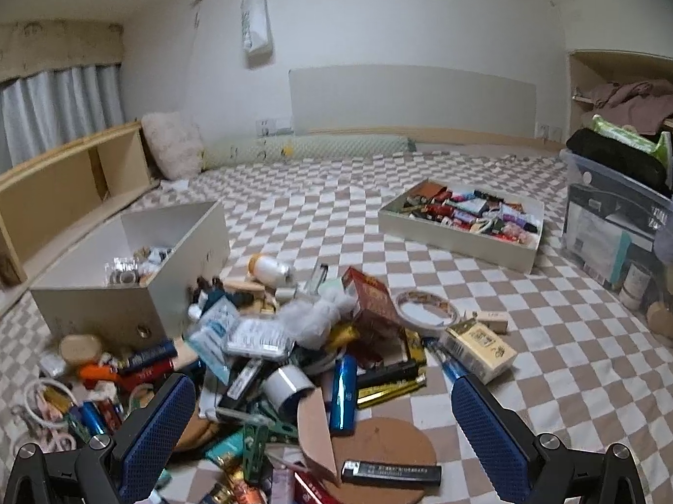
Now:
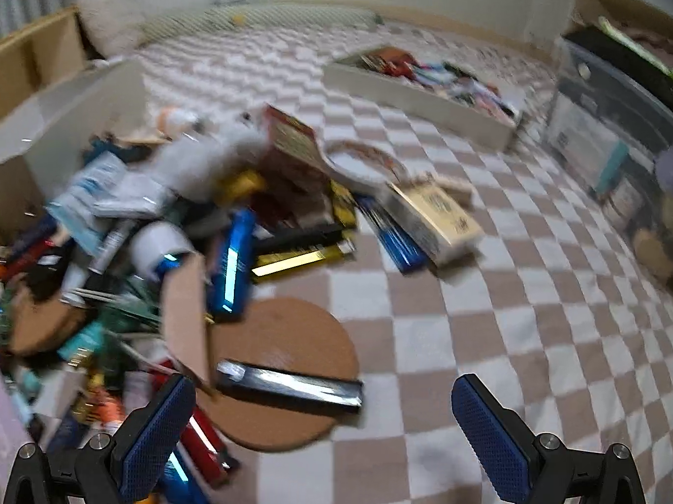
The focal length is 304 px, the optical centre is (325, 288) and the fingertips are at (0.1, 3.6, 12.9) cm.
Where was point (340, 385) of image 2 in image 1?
[425, 469]
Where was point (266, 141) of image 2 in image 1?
[359, 304]
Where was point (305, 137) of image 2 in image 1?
[382, 294]
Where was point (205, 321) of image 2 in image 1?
[330, 435]
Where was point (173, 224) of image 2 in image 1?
[296, 366]
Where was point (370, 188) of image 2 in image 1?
[433, 332]
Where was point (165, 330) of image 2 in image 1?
[301, 442]
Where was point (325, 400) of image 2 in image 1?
[416, 480]
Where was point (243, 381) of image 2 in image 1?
[358, 473]
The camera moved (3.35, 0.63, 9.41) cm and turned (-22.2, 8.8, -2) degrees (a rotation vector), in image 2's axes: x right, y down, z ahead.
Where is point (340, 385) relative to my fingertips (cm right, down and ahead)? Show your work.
In image 1: (425, 469)
Lens distortion: too large to triangulate
Depth ≈ 15.2 cm
Right of the camera ≈ 0.8 cm
Down from the camera ≈ 5.0 cm
Offset = (right, down, depth) − fingertips = (0.8, 5.0, 15.2) − (0.1, 3.6, 12.9) = (0.7, 1.4, 2.3) cm
Is that point where the fingertips would close? no
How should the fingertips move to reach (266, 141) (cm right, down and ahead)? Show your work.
In image 1: (359, 304)
Lens distortion: too large to triangulate
Depth ≈ 20.4 cm
Right of the camera ≈ -4.3 cm
Down from the camera ≈ -10.9 cm
Offset = (right, down, depth) − fingertips = (-4.3, -10.9, 20.4) − (0.1, 3.6, 12.9) = (-4.4, -14.5, 7.5) cm
Is that point where the fingertips would close? no
